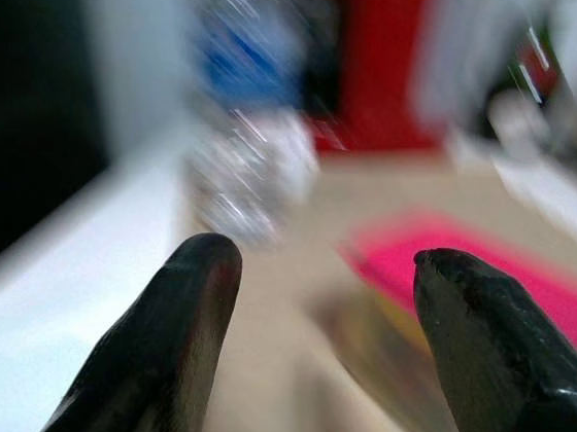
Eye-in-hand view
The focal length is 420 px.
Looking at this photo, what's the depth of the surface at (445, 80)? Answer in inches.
16.3 in
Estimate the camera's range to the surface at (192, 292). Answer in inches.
2.8 in
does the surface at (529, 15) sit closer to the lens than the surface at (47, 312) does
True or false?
false
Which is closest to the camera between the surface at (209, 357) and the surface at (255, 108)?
the surface at (209, 357)
